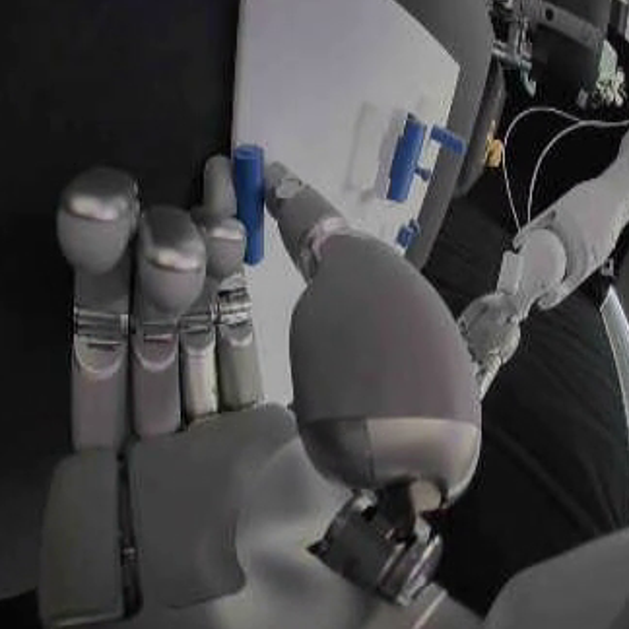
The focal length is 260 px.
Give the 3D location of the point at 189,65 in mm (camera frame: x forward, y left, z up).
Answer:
(77, 49, 82)

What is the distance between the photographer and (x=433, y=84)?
247 mm

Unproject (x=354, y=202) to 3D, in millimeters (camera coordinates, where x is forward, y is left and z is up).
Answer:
(223, -37, 78)

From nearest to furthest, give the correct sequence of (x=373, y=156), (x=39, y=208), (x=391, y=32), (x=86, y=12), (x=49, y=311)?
1. (x=86, y=12)
2. (x=39, y=208)
3. (x=49, y=311)
4. (x=391, y=32)
5. (x=373, y=156)

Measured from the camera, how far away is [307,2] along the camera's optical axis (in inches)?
3.71

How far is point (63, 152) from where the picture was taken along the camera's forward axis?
57mm

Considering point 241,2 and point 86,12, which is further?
point 241,2

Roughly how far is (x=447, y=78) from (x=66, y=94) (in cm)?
40.7

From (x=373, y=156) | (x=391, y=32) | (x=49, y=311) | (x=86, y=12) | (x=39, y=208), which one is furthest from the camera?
(x=373, y=156)

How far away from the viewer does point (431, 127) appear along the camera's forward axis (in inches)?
11.26

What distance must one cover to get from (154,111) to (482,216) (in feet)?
9.243

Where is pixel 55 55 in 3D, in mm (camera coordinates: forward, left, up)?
(38, 84, 66)

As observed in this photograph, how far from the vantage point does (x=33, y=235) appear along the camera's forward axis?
0.062 metres

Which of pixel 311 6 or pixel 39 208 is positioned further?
pixel 311 6

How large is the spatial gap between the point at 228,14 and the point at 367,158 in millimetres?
153

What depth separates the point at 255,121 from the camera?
112 millimetres

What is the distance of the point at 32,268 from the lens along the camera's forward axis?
6.6 cm

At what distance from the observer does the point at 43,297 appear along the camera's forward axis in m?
0.075

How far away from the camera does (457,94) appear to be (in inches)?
13.66

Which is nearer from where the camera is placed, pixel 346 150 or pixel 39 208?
pixel 39 208

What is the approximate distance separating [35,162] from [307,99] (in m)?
0.139

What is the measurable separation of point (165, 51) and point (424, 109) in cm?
28.1
